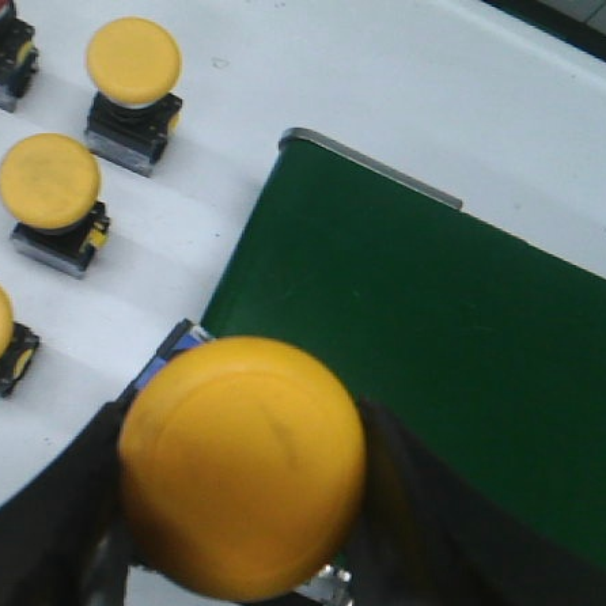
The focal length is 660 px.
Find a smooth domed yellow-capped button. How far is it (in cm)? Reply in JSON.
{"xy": [49, 173], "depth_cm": 25.2}
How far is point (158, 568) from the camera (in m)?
0.10
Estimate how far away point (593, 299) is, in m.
0.28
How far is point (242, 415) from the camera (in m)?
0.10
